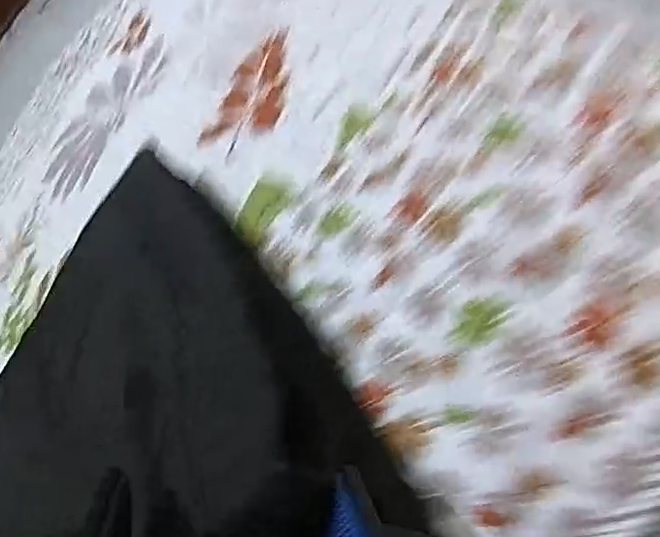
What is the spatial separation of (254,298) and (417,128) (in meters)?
0.08

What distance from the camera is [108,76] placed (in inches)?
20.14

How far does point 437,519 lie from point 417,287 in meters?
0.06

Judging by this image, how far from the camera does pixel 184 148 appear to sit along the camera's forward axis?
31.9cm

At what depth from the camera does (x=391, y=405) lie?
15.4 centimetres

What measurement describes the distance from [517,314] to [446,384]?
0.98 inches

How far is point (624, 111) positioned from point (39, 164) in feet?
1.78

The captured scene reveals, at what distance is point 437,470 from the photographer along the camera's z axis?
13.7 cm

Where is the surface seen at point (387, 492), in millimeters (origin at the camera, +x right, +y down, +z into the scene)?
(15, 52, 133)

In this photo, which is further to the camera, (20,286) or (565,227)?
(20,286)

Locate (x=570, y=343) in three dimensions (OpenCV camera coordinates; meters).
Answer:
(0.057, 0.016, 0.131)

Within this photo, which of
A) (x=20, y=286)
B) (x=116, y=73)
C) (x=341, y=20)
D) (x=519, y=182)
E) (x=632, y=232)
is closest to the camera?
(x=632, y=232)

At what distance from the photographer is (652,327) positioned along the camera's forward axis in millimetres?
121

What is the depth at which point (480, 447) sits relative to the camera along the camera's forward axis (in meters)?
0.13

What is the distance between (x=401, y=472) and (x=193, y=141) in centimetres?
22.9

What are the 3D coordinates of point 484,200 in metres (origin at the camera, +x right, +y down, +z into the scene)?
(0.044, -0.020, 0.166)

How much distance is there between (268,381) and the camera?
0.15 m

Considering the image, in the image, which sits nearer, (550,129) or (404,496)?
(404,496)

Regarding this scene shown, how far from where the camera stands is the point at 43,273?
38.7cm

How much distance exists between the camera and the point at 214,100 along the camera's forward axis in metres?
0.33

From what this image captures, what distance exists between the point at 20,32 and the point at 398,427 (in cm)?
153.8

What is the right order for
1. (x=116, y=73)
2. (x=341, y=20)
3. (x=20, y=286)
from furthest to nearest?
(x=116, y=73) > (x=20, y=286) > (x=341, y=20)

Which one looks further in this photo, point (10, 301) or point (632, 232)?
point (10, 301)
